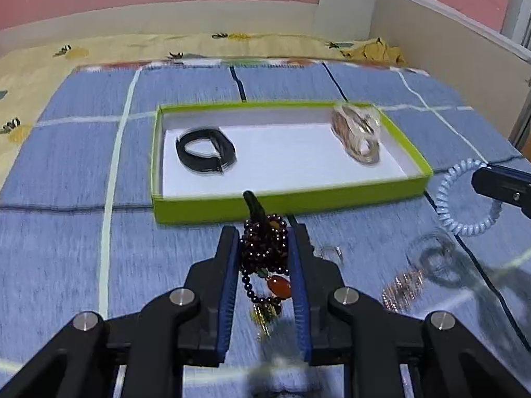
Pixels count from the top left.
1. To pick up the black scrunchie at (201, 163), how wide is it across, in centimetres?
roughly 5.9cm
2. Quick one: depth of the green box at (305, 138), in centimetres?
Roughly 38.5cm.
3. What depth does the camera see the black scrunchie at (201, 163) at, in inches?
12.3in or so.
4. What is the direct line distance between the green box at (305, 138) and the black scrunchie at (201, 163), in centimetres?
Roughly 13.7cm.
